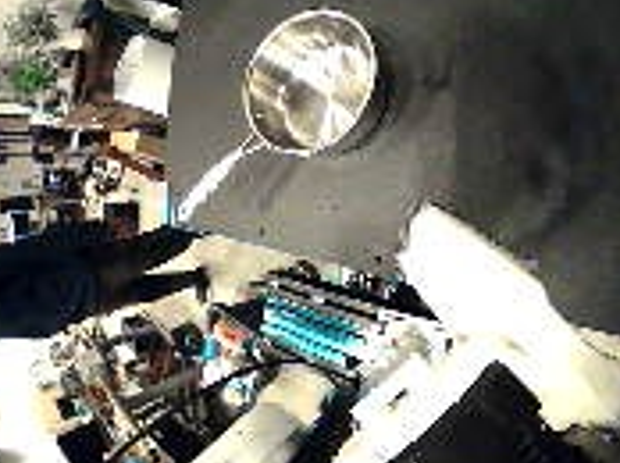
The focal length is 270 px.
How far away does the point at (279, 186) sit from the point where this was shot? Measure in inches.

~17.3 in

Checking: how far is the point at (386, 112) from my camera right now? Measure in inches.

~13.4 in

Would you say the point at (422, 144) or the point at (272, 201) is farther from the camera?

The point at (272, 201)

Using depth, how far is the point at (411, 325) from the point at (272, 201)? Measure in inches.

~12.6 in

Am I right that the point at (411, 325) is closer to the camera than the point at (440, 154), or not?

No

